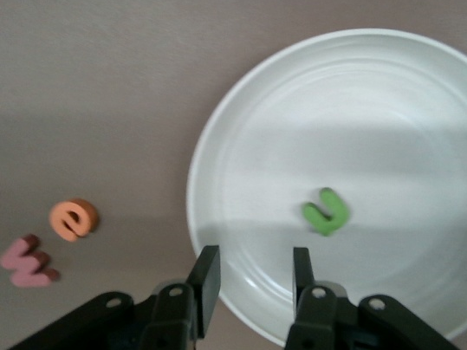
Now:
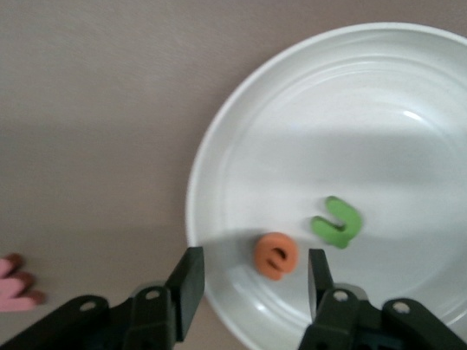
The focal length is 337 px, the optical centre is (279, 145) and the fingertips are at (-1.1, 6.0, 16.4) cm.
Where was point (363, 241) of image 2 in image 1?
[350, 229]
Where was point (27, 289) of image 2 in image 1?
[43, 266]
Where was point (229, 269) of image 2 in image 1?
[226, 253]
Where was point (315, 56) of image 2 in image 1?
[306, 58]
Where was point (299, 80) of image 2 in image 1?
[291, 79]
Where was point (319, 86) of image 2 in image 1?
[310, 85]
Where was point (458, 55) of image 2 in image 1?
[437, 59]
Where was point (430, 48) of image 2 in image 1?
[410, 52]
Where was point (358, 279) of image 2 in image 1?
[344, 264]
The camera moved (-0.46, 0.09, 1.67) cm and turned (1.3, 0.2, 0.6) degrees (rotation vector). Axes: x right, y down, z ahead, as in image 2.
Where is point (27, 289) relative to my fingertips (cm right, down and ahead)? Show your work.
Match in image 1: (43, 266)
Lens distortion: small, but the point shifts too little to triangulate reliably
Depth by eye ~ 20.5 cm
Right of the camera ~ -15.6 cm
Down from the camera ~ 8.9 cm
From the fingertips = (right, down, depth) - fingertips = (-15.6, 8.9, 20.5) - (-1.1, 6.0, 16.4) = (-14.5, 2.9, 4.1) cm
Between the fingers? no
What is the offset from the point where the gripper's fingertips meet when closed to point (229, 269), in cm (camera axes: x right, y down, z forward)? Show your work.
Match in image 1: (226, 253)
Lens distortion: small
Without the rotation = (226, 253) rotated by (-1.3, -0.2, -0.6) degrees = (226, 262)
Shift in y = 262 - 269 = -7 px, too small to triangulate
Depth by eye ~ 18.8 cm
Right of the camera = (x - centre x) * depth / focal length = (229 - 279) * 18.8 / 337 = -2.8 cm
Down from the camera = (y - centre y) * depth / focal length = (269 - 145) * 18.8 / 337 = 6.9 cm
From the fingertips = (right, down, depth) - fingertips = (-2.8, 6.9, 18.8) - (-1.1, 6.0, 16.4) = (-1.7, 0.9, 2.4) cm
Between the fingers? no
